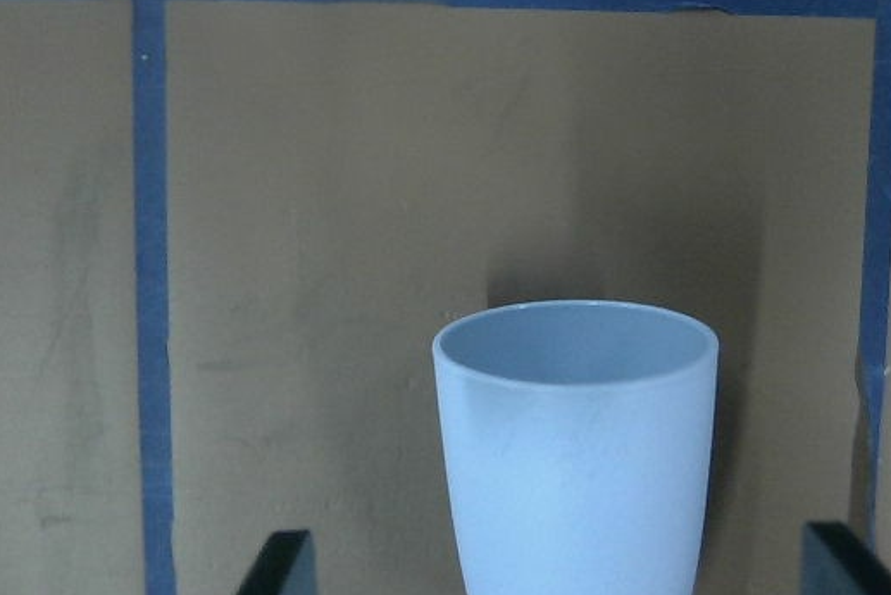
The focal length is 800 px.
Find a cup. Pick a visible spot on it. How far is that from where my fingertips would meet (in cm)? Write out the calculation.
Where the fingertips would meet: pixel (551, 542), depth: about 16.0 cm
Cup: pixel (579, 400), depth: about 19.3 cm
Ahead = object depth - fingertip depth = 19.3 - 16.0 = 3.3 cm
Right of the fingertips: about 0.9 cm
Down from the fingertips: about -2.2 cm
Distance = sqrt(ahead^2 + right^2 + down^2) = sqrt(3.3^2 + 0.9^2 + (-2.2)^2) = 4.1 cm
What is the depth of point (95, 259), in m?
0.254
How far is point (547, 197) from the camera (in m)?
0.261
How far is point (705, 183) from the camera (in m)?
0.264
